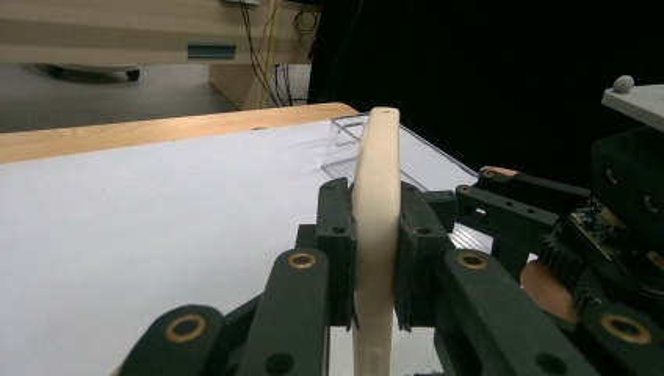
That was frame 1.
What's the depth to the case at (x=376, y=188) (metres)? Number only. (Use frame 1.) 0.093
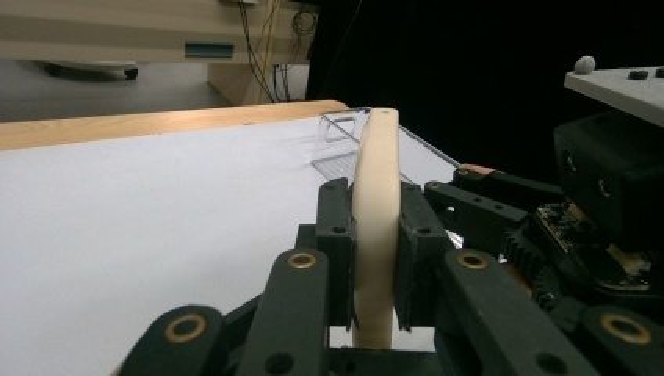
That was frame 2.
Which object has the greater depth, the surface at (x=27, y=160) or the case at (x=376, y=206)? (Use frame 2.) surface at (x=27, y=160)
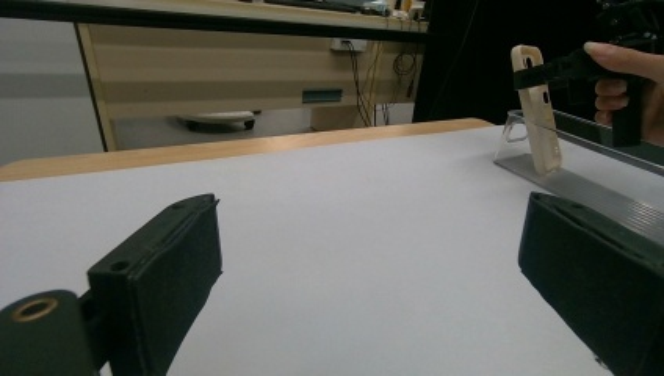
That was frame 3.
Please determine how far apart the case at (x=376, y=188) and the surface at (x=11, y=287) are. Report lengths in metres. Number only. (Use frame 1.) 0.291
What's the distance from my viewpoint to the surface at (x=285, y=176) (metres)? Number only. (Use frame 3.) 0.376
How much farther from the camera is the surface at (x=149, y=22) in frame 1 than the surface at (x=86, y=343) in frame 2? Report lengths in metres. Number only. 1.030
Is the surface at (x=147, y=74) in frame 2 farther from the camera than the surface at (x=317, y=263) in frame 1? Yes
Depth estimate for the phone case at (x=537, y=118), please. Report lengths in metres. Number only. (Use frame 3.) 0.429
